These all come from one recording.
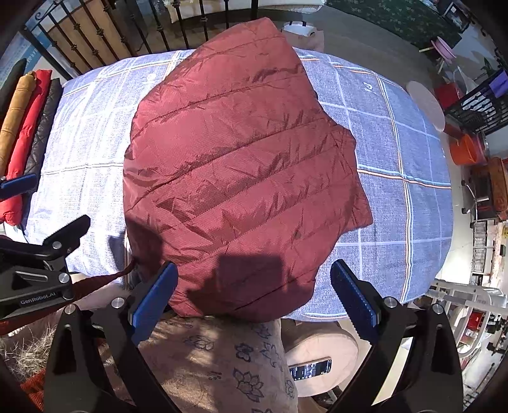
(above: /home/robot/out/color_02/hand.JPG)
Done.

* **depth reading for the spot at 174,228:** 32 centimetres
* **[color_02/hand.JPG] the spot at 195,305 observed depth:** 36 centimetres
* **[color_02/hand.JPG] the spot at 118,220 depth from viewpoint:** 37 centimetres
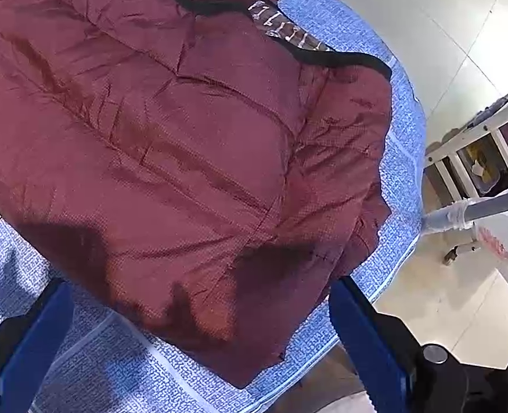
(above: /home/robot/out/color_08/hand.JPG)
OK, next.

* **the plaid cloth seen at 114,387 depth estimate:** 26 centimetres
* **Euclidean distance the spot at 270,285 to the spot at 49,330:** 18 centimetres
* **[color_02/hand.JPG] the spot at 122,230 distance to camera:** 37 centimetres
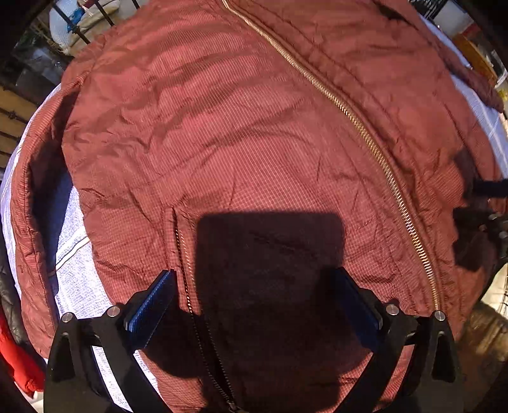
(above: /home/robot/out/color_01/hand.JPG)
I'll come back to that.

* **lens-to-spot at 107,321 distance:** 5 centimetres
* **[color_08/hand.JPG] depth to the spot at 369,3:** 121 centimetres
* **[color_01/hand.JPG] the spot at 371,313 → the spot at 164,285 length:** 10 centimetres
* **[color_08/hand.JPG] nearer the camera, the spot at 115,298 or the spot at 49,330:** The spot at 49,330
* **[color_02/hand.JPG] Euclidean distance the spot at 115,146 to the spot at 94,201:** 15 centimetres
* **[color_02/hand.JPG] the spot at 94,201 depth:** 37 centimetres
